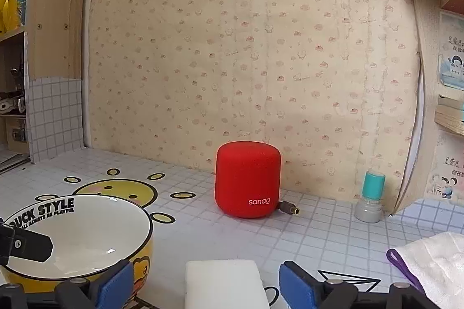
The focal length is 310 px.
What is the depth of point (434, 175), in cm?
32.6
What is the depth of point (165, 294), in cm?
23.5
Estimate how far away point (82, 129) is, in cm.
61.3
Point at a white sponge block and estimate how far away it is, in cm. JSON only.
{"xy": [227, 307], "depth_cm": 20.0}
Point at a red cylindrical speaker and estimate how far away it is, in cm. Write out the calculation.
Position in the image: (247, 181)
Opposite edges: (215, 178), (279, 181)
Size in the image = sqrt((279 - 215)^2 + (181 - 178)^2) = 64 px
Actual size: about 7.6 cm
Depth = focal length * actual size / size in the image = 310 * 7.6 / 64 = 36.8 cm
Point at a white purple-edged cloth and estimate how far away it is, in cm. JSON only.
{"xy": [444, 275], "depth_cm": 23.2}
